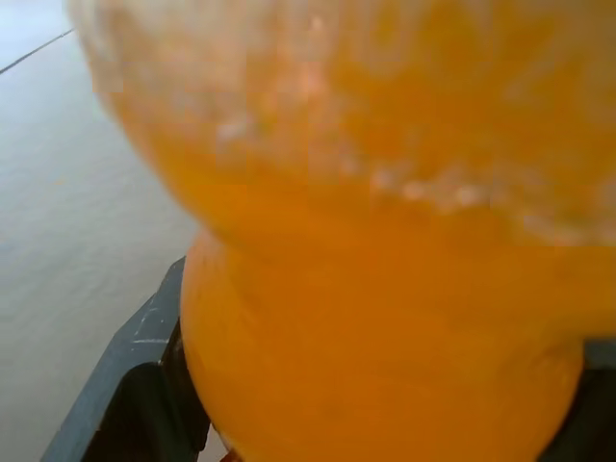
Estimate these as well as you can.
The 3D distance between the spot at pixel <101, 362> and the spot at pixel <294, 266> comes to three centimetres.
As far as I can tell, the spot at pixel <294, 266> is six centimetres from the camera.
From where the picture was taken, the spot at pixel <12, 361> is about ten centimetres away.
Along the camera's viewing axis, the spot at pixel <251, 156> is six centimetres out.
The depth of the spot at pixel <101, 362> is six centimetres.
The real-world distance between the spot at pixel <346, 256> and the spot at pixel <256, 164> is approximately two centimetres.
